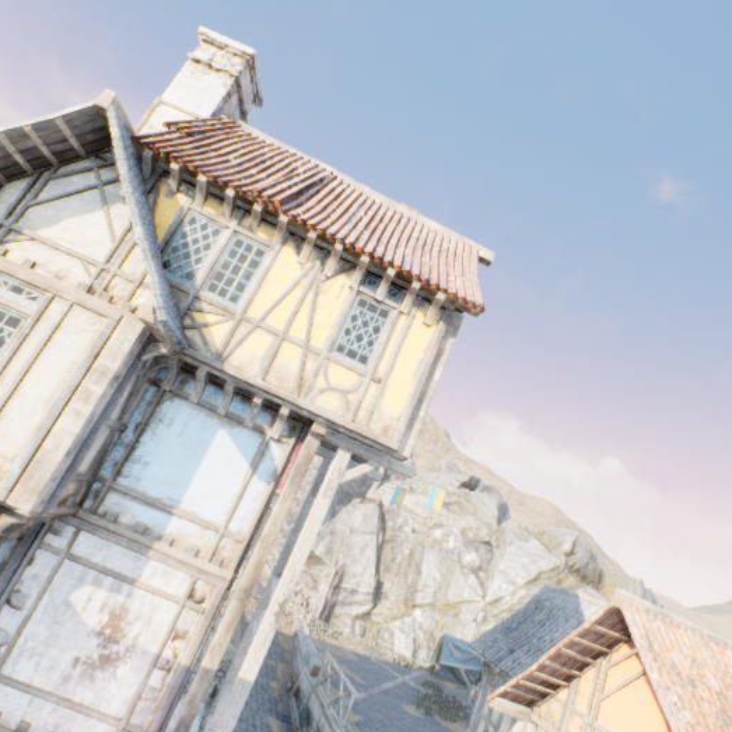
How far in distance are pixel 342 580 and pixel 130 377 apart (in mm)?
37670

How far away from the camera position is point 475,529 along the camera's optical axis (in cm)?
4196

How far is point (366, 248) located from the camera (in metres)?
8.35

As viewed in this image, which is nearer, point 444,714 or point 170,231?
point 170,231

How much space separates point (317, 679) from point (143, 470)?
1232cm

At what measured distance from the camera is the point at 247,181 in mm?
8673

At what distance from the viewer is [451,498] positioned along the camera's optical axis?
45.5m

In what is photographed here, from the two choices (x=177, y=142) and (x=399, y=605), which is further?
(x=399, y=605)

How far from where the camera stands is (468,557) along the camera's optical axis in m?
37.9

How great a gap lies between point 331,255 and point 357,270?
62 cm

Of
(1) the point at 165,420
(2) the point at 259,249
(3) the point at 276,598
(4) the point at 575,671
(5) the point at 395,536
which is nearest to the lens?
(3) the point at 276,598

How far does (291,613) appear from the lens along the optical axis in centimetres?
2262

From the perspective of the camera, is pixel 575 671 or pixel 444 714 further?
pixel 444 714

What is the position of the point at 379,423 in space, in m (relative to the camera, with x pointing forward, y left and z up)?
(7.76, -0.25, -1.01)

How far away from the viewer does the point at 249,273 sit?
8.05 metres

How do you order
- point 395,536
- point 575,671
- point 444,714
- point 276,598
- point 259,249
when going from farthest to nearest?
point 395,536 > point 444,714 > point 575,671 > point 259,249 > point 276,598

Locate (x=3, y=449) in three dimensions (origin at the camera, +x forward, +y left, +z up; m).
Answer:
(6.13, 5.01, -1.17)

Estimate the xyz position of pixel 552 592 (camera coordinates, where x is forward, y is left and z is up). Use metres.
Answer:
(15.84, -6.78, -8.27)

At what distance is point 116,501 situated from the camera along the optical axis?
717 centimetres

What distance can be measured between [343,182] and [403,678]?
71.0 feet

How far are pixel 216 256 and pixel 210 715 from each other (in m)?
8.99

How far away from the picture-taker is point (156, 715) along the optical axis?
644 centimetres

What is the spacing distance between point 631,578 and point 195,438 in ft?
139
